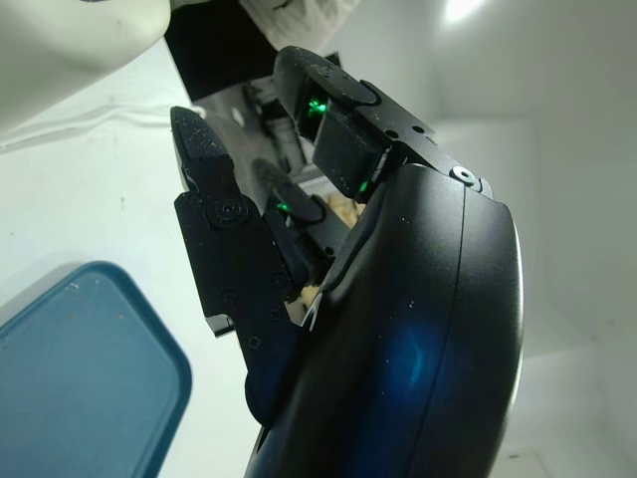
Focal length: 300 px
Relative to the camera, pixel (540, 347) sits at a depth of 303 cm.
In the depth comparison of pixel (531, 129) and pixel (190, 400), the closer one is pixel (190, 400).
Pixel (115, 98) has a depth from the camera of 33 cm.
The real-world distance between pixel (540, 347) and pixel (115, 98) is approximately 398 cm.
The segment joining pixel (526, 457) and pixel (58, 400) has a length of 435 cm.
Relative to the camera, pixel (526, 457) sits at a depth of 302 cm.
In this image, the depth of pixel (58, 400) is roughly 19 cm.
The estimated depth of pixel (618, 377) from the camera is 269 cm.
